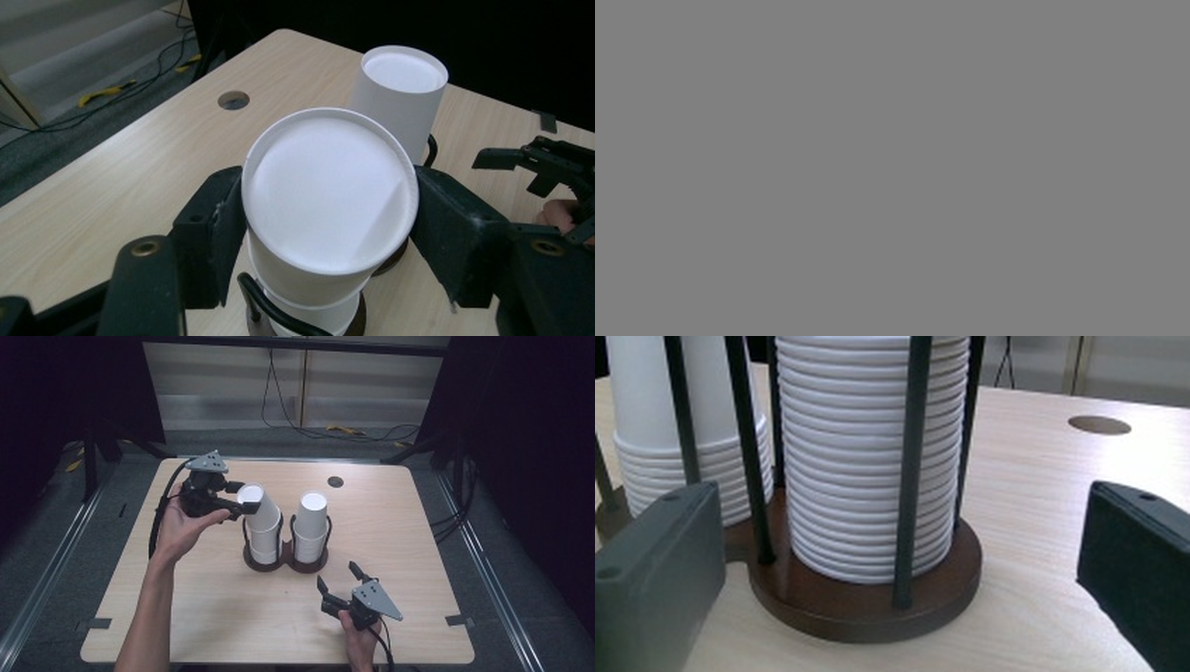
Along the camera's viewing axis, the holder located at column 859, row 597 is 19 cm out.
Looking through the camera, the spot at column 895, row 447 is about 17 cm away.
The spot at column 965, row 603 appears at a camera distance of 20 cm.
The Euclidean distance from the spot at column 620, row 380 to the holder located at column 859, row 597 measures 14 cm.
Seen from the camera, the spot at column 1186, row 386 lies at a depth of 144 cm.
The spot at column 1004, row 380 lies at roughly 158 cm from the camera.
